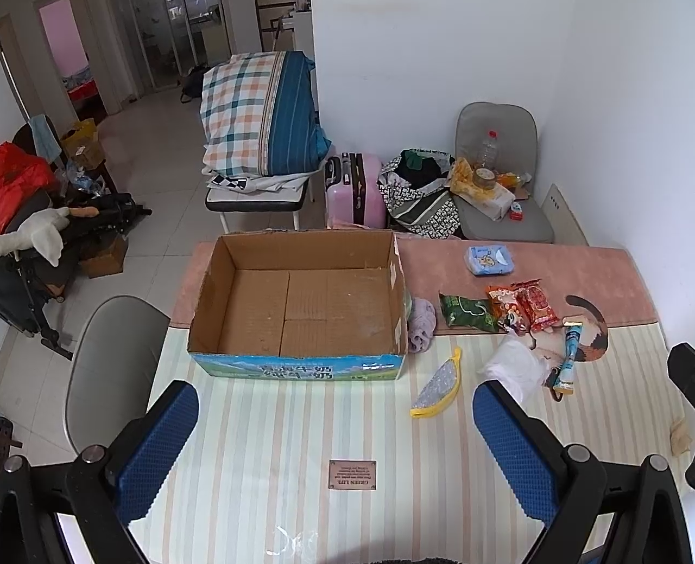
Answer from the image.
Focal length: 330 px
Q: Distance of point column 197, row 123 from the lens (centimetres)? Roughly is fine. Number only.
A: 270
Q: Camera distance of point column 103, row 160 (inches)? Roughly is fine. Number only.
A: 65
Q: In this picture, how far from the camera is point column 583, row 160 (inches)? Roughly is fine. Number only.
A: 37
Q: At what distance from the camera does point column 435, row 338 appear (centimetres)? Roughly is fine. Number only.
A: 60
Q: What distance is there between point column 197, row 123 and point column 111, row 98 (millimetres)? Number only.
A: 1975
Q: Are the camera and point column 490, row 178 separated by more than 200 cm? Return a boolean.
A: false
